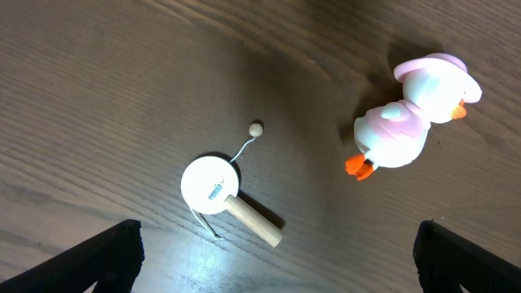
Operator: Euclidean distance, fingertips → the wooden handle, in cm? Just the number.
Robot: 15.7
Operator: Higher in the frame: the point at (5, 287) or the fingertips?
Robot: the fingertips
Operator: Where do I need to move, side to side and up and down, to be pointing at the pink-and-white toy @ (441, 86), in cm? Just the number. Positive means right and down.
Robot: [+12.8, -1.0]
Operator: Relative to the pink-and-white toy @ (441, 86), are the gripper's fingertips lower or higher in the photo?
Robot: lower
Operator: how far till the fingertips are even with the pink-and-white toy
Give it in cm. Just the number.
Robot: 14.1
